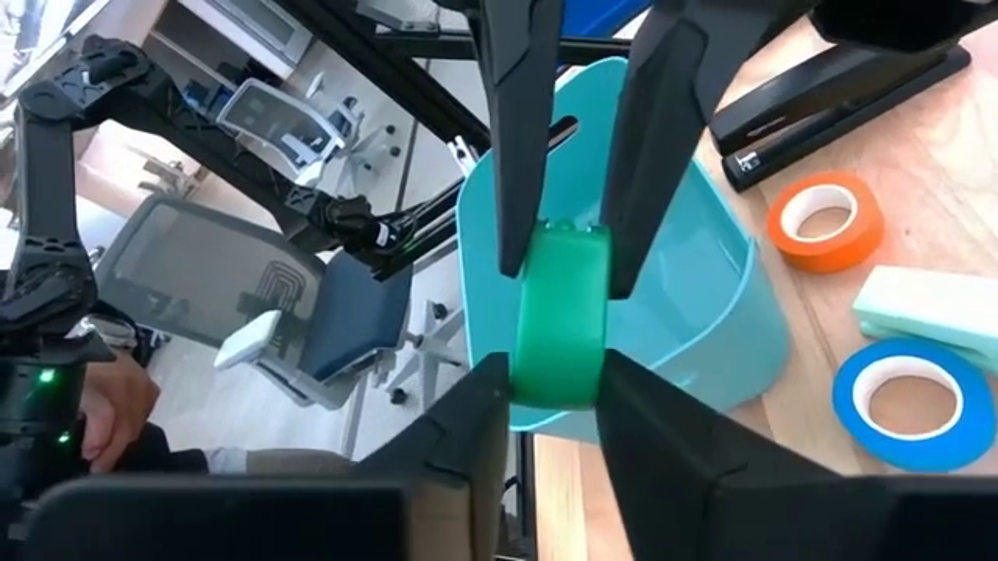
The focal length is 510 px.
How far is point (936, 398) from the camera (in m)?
0.254
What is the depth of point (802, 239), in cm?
32.0
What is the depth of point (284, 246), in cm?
171.2
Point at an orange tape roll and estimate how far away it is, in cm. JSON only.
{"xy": [825, 218], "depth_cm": 33.8}
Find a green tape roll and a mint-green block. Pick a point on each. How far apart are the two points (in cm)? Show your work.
Green tape roll: pixel (557, 337), depth ~ 9.7 cm
Mint-green block: pixel (928, 296), depth ~ 24.4 cm
Difference in the image plane ~ 19.7 cm
Depth difference = 24.4 - 9.7 = 14.7 cm
Total distance = sqrt(difference in the image plane**2 + depth difference**2) = sqrt(19.7**2 + 14.7**2) = 24.6 cm
